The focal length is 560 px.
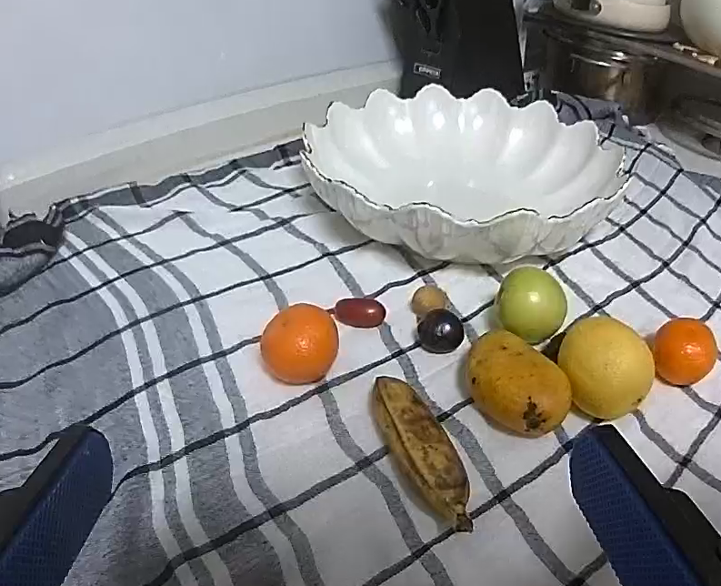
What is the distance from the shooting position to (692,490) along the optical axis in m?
0.259

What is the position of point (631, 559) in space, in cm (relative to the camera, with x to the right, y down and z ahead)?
(4.6, 4.5, 8.0)

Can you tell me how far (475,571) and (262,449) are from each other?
12.9cm

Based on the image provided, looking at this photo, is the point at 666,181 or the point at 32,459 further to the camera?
the point at 666,181

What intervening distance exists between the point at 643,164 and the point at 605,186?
17.6cm

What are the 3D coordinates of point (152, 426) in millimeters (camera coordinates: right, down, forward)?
(-119, 78, 302)

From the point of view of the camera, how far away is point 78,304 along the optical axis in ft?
1.279

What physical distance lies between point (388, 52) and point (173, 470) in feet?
1.967

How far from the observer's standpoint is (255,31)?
564 mm

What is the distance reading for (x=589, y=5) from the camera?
0.635m

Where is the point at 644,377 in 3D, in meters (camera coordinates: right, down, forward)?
(0.157, 0.048, 0.281)

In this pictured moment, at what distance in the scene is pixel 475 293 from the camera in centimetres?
40.2

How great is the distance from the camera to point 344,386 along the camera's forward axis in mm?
331

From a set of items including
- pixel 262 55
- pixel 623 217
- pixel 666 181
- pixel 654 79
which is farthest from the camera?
pixel 654 79

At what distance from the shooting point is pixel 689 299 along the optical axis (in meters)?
0.393

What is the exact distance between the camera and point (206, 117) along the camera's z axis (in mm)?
573

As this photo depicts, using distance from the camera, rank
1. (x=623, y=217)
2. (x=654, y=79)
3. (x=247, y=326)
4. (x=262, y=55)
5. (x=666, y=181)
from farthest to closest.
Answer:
1. (x=654, y=79)
2. (x=262, y=55)
3. (x=666, y=181)
4. (x=623, y=217)
5. (x=247, y=326)

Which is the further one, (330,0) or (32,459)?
(330,0)

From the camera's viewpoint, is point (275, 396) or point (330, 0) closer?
point (275, 396)

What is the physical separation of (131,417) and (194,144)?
0.357 metres

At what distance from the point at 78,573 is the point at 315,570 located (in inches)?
4.56

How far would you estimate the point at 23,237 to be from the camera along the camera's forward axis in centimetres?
42.6

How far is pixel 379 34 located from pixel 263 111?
19.4 centimetres
